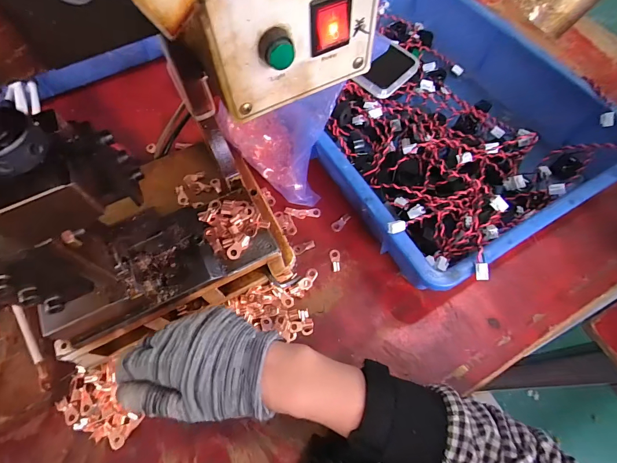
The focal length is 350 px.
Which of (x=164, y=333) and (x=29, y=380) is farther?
(x=29, y=380)

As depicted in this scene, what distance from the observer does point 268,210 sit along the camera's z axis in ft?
1.296

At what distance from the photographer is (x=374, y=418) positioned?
0.257 m

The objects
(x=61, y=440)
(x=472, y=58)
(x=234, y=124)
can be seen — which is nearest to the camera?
(x=61, y=440)

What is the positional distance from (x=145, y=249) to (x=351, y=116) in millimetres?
281

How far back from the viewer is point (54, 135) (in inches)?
6.76

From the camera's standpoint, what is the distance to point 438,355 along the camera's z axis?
12.99 inches

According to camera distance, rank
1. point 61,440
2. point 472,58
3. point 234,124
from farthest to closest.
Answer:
point 472,58
point 234,124
point 61,440

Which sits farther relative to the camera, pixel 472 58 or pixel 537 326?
pixel 472 58

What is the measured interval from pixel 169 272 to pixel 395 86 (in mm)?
349

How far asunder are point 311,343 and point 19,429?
27.7 centimetres

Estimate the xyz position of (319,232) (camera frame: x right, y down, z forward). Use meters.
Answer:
(0.013, 0.002, 0.398)

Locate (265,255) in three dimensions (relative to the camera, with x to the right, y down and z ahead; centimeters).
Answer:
(-3.9, 2.2, 32.2)

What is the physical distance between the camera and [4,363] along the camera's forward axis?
13.62 inches

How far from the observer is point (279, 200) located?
417mm

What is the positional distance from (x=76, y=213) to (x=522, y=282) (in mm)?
385

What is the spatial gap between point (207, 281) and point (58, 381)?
0.187 meters

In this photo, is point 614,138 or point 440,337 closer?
point 440,337

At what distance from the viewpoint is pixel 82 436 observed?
31.5cm

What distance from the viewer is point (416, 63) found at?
1.513 ft

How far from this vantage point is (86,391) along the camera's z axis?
1.078 feet

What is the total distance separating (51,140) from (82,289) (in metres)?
0.104

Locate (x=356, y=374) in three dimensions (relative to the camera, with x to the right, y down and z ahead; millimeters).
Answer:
(38, 112, 273)
